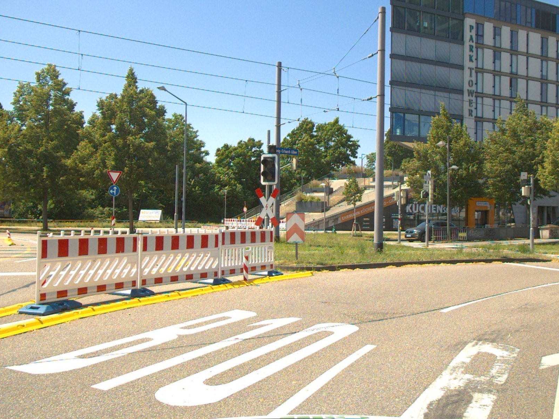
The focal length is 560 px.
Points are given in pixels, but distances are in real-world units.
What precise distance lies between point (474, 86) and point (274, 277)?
63037mm

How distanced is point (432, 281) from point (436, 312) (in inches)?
163

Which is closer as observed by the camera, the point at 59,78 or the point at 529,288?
the point at 529,288

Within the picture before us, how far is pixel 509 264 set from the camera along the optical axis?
18824mm

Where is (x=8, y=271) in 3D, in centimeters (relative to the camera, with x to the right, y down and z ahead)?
(-590, 128, 1246)

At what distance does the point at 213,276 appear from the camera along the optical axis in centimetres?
1149

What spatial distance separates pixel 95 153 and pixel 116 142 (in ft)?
6.42

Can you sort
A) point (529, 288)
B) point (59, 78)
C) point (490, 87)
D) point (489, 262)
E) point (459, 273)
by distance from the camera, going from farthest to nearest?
point (490, 87)
point (59, 78)
point (489, 262)
point (459, 273)
point (529, 288)

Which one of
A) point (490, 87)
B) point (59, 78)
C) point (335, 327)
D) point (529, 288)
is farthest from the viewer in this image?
point (490, 87)

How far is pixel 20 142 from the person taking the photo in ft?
147

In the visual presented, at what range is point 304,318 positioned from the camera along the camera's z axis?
26.8 ft

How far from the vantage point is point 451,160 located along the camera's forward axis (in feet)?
158

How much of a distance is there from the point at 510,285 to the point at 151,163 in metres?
35.6

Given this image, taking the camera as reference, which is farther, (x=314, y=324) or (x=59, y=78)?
(x=59, y=78)

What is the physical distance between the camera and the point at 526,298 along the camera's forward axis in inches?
441

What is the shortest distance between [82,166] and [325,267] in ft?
111

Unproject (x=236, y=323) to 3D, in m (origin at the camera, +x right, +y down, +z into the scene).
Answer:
(-0.57, 1.46, 7.59)

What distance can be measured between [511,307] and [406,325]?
10.6 ft

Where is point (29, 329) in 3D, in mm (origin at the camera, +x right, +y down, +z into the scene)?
(-2912, 1329, 6657)

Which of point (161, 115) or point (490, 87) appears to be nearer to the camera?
point (161, 115)

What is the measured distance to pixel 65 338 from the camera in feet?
20.8

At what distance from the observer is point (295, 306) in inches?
369

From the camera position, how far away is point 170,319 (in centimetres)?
770
